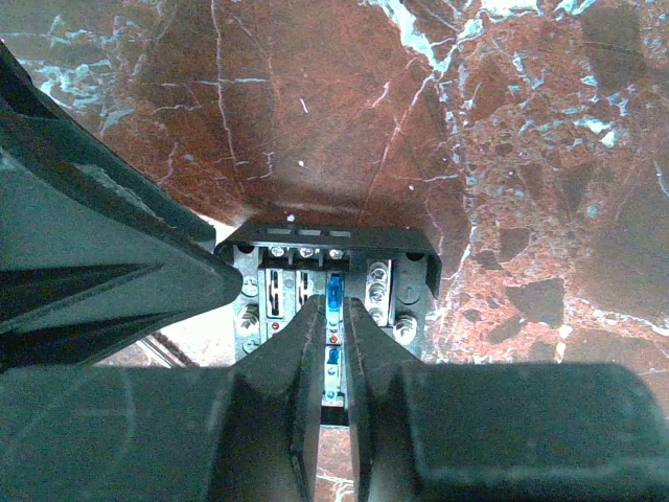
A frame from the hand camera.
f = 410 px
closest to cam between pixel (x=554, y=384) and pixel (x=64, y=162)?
pixel (x=554, y=384)
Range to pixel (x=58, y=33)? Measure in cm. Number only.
16.7
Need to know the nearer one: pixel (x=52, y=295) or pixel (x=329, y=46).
pixel (x=52, y=295)
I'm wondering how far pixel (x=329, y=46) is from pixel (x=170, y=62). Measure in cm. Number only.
6.6
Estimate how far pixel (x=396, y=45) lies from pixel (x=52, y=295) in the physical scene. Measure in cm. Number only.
14.5
